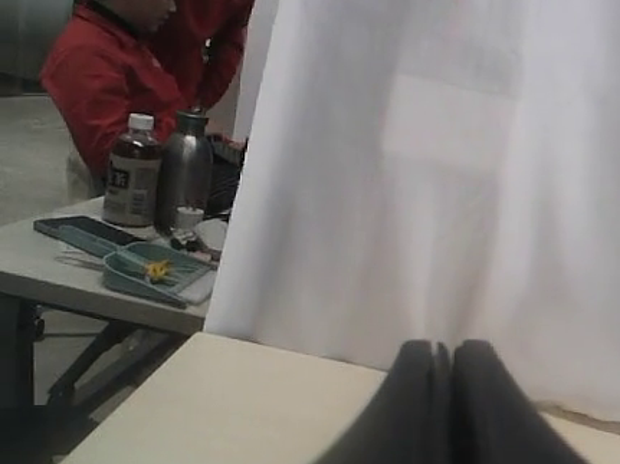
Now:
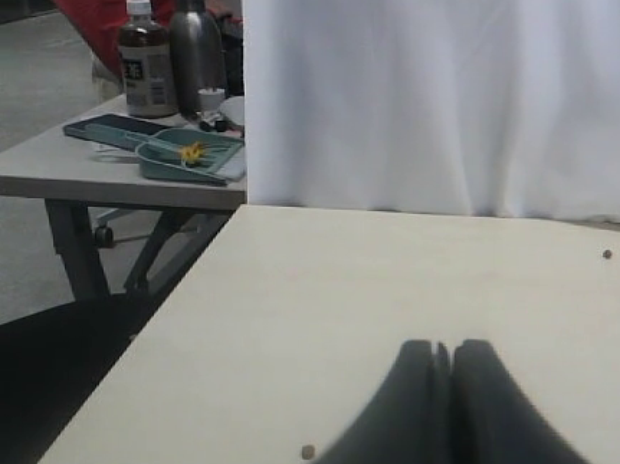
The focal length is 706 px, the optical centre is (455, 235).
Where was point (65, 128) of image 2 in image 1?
[36, 223]
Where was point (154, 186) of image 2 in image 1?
[113, 297]
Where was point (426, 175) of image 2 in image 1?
[387, 333]
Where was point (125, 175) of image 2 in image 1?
[86, 282]
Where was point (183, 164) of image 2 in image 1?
[147, 280]
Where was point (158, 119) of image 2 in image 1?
[131, 229]
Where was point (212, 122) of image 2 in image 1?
[183, 241]
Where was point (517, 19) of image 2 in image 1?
[498, 205]
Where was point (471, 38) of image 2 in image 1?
[453, 213]
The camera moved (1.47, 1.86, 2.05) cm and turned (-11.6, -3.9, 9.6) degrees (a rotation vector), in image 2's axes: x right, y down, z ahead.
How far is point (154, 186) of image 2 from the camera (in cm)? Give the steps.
Match in image 1: (113, 297)
Lens distortion: small
With the camera's turn undone = (113, 297) rotated by (11.6, 3.9, -9.6) degrees = (175, 205)
Parallax in x = 175 - 154 = 21 px
Pixels from centre = 175 - 455 = -280 px
Depth = (focal length * move right - pixels from centre * move ahead) / parallax = (706 * 1.47 - (-280) * 2.05) / 21 = (1037.82 - (-574)) / 21 = 1611.82 / 21 = 76.8 cm
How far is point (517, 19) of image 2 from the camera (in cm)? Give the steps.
Match in image 1: (498, 205)
Lens distortion: small
With the camera's turn undone = (498, 205) rotated by (11.6, 3.9, -9.6) degrees = (530, 47)
Parallax in y = 47 - 19 = 28 px
Pixels from centre = 47 - 235 = -188 px
Depth = (focal length * move down - pixels from centre * move ahead) / parallax = (706 * 1.86 - (-188) * 2.05) / 28 = (1313.16 - (-385.4)) / 28 = 1698.56 / 28 = 60.7 cm
